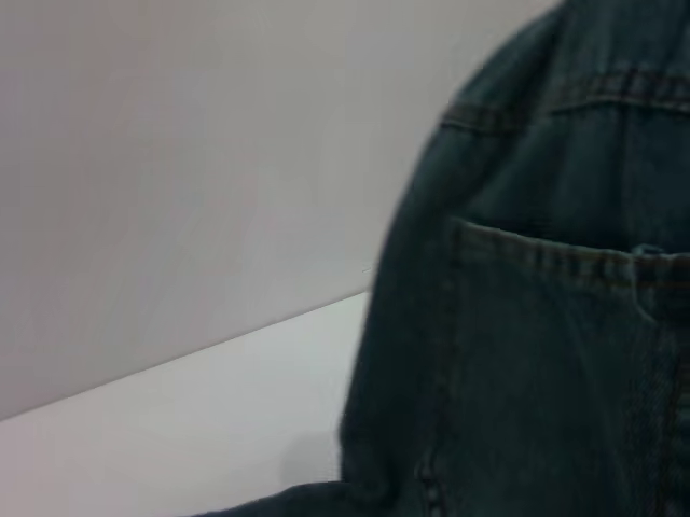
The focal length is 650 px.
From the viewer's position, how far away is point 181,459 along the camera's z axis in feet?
1.126

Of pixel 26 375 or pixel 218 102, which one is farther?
pixel 218 102

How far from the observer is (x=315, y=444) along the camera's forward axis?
36.6 cm

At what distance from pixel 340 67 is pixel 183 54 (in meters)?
0.156

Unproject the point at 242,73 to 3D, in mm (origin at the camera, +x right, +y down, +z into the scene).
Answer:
(-64, -126, 441)

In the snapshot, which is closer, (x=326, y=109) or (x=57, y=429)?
(x=57, y=429)

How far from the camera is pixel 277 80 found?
46.9cm

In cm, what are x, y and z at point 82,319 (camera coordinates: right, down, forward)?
(-15.0, 3.4, 39.0)

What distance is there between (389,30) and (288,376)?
0.309 m

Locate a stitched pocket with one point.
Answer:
[539,367]

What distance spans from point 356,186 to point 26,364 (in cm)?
31.6

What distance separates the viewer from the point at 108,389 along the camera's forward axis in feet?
1.351

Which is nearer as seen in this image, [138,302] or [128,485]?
[128,485]

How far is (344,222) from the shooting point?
58.7 cm

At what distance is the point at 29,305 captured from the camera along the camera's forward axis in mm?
362

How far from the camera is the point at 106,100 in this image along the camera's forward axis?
0.367m

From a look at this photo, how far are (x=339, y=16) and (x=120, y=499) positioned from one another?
1.220 ft

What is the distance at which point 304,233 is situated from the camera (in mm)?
544
